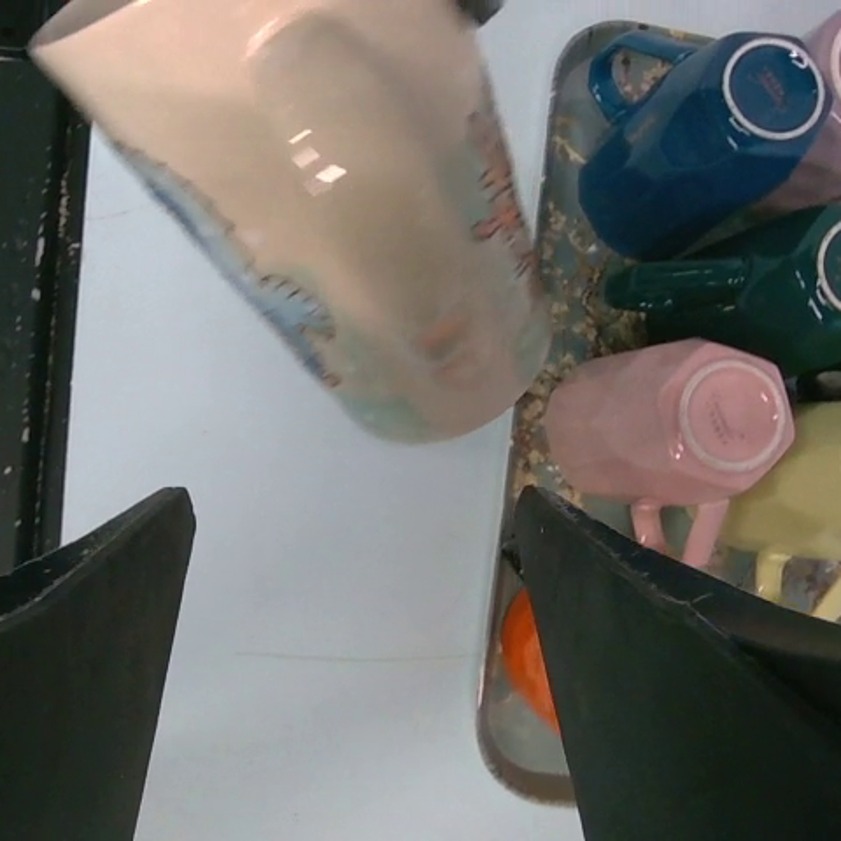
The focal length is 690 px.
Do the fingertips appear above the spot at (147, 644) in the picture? yes
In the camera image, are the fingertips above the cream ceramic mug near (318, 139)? no
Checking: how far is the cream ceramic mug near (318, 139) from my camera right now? 13.5 cm
